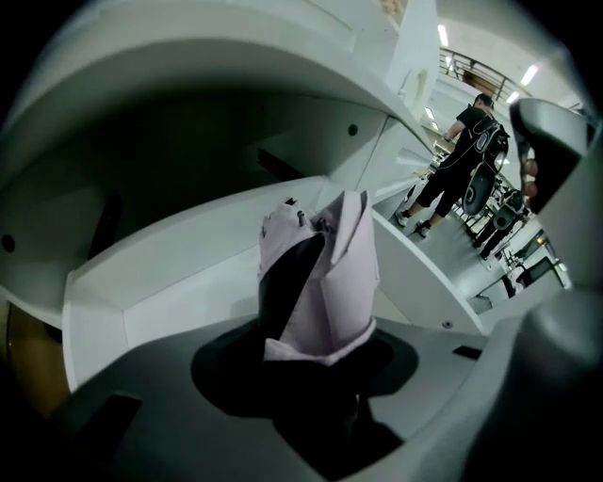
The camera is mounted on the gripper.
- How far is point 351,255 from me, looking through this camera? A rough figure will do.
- The depth is 7 cm.
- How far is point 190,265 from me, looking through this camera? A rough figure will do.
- The depth is 14 cm.
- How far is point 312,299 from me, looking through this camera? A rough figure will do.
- The depth is 7 cm.
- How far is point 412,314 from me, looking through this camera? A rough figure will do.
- The depth is 16 cm.
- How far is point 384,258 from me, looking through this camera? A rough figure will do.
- The depth is 17 cm.
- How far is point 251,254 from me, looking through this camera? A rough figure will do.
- The depth is 18 cm.
